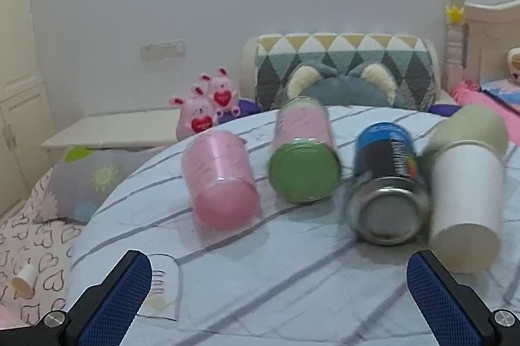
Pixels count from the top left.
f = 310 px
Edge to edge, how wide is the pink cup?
2.1 in.
